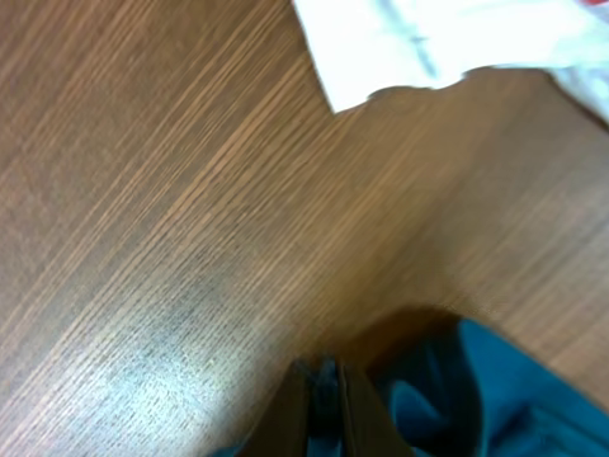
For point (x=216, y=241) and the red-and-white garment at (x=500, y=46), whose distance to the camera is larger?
Point (x=216, y=241).
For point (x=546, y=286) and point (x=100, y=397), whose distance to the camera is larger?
Point (x=100, y=397).
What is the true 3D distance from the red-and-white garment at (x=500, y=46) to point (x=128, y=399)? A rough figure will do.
233 mm.
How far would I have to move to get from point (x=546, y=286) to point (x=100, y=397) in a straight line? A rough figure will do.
220 mm.
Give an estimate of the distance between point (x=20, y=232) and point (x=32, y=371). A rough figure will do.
71 mm.
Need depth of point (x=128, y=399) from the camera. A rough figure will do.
211 mm.
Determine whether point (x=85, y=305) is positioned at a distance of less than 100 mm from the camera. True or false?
False.
